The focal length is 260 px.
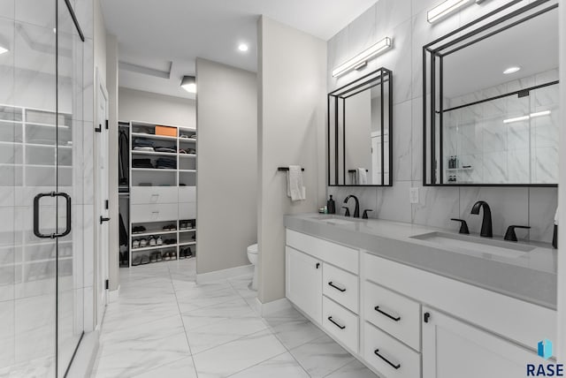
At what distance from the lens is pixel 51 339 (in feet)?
4.64

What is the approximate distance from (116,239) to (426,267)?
290cm

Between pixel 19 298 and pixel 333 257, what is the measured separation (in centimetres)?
170

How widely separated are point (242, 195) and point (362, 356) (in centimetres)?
237

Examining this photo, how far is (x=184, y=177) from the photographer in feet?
15.0

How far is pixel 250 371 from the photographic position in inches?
64.7

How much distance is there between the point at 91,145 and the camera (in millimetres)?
1915

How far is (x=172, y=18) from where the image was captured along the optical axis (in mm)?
2496

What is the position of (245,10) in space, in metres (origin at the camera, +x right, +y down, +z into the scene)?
(-0.35, -1.65, 2.35)

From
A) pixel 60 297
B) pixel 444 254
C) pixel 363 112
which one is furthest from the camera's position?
pixel 363 112

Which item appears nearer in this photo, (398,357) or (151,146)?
(398,357)

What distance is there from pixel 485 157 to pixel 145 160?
4.23 m

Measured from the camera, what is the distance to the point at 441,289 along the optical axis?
115 centimetres

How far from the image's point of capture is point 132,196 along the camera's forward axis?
3.83 meters

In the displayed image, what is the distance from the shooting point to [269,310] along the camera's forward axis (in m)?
2.40

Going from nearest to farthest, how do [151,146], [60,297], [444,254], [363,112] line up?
1. [444,254]
2. [60,297]
3. [363,112]
4. [151,146]

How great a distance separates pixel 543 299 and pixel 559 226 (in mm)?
665

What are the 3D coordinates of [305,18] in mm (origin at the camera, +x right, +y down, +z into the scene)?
(216, -1641, 2449)

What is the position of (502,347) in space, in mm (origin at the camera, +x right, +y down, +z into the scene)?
(820, 592, 953)

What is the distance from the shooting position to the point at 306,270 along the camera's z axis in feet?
7.03

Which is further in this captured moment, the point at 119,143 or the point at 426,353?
the point at 119,143

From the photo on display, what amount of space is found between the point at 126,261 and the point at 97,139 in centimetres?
245

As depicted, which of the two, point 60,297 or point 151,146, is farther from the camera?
point 151,146
